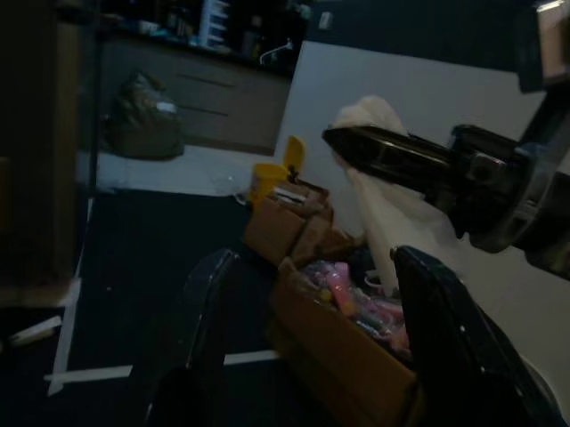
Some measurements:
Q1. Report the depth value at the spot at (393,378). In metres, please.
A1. 0.879 metres from the camera.

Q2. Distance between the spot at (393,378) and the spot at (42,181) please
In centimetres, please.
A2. About 107.5 centimetres apart.

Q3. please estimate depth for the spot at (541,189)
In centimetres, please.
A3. That's 16.2 centimetres.

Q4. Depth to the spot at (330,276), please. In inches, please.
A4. Maybe 40.6 inches.

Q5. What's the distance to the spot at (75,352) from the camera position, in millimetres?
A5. Around 961 millimetres.

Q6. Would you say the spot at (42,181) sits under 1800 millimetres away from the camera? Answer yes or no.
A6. yes

